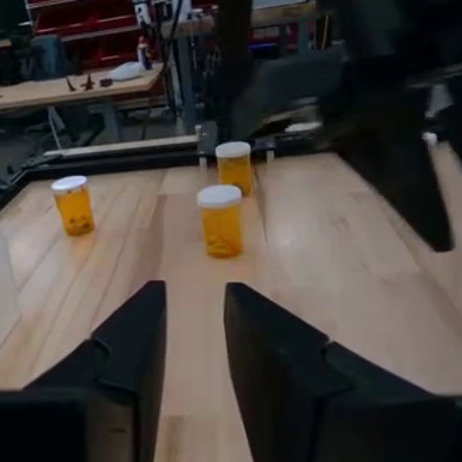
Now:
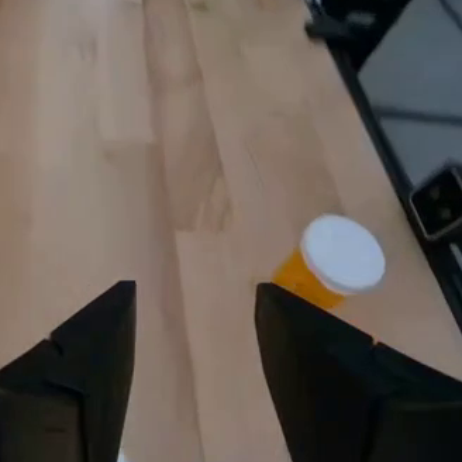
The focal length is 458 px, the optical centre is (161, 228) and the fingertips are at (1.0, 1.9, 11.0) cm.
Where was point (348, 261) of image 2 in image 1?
out of view
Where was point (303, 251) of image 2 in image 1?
out of view
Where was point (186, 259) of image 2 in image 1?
out of view
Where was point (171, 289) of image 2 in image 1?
out of view
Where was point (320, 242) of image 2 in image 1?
out of view
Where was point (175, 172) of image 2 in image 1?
[452, 289]
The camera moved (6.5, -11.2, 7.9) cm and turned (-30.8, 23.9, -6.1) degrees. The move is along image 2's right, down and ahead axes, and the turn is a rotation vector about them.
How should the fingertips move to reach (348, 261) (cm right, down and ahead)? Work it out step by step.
Match in image 1: out of view, so can't triangulate
Depth ≈ 24.1 cm
Right of the camera = (x - centre x) × depth / focal length = (348 - 161) × 24.1 / 458 = 9.8 cm
Down from the camera = (y - centre y) × depth / focal length = (261 - 228) × 24.1 / 458 = 1.7 cm
Offset = (right, down, depth) - fingertips = (9.8, 1.7, 24.1) - (1.0, 1.9, 11.0) = (8.8, -0.2, 13.1) cm
Between the fingers? no
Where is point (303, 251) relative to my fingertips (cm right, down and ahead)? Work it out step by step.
Match in image 1: out of view, so can't triangulate
Depth ≈ 24.4 cm
Right of the camera = (x - centre x) × depth / focal length = (303 - 161) × 24.4 / 458 = 7.6 cm
Down from the camera = (y - centre y) × depth / focal length = (251 - 228) × 24.4 / 458 = 1.2 cm
Offset = (right, down, depth) - fingertips = (7.6, 1.2, 24.4) - (1.0, 1.9, 11.0) = (6.6, -0.7, 13.4) cm
Between the fingers? no
